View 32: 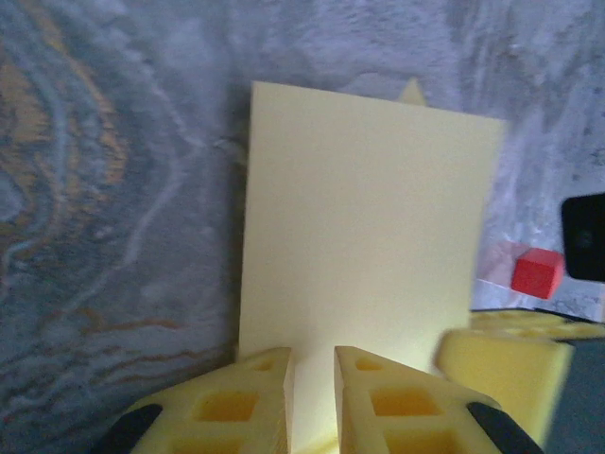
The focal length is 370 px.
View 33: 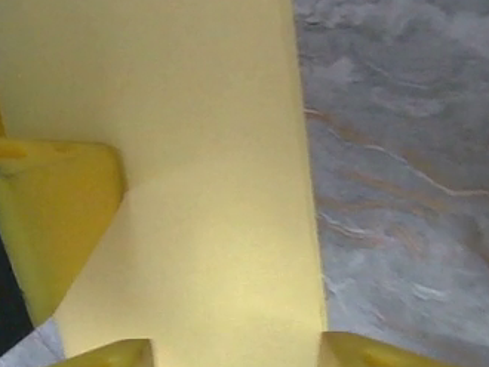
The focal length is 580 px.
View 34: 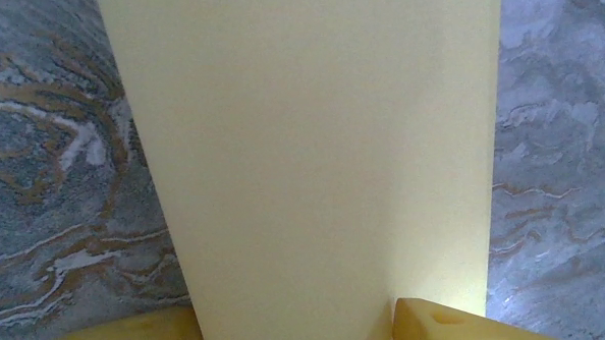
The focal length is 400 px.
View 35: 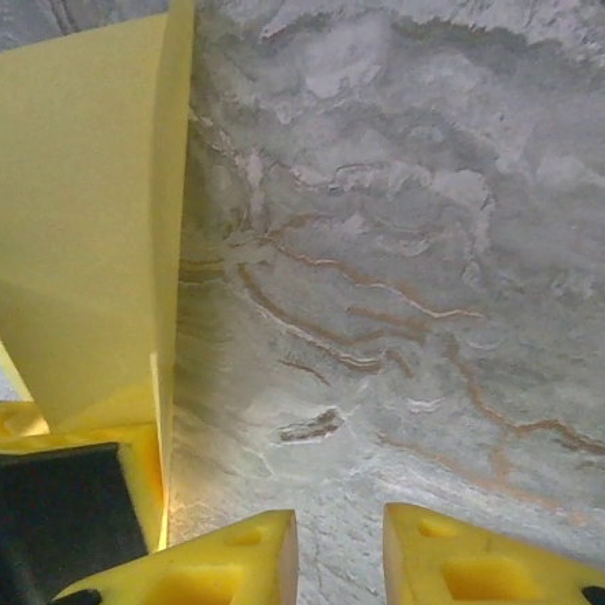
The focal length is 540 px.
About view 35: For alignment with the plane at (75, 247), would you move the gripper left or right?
Hmm, left.
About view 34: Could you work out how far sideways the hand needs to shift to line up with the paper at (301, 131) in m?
That's 0.002 meters right.
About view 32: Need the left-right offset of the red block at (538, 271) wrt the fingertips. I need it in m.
It's 0.192 meters right.
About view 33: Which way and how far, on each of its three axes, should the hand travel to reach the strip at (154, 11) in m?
Roughly 0.017 meters left, 0.045 meters up and 0.055 meters forward.
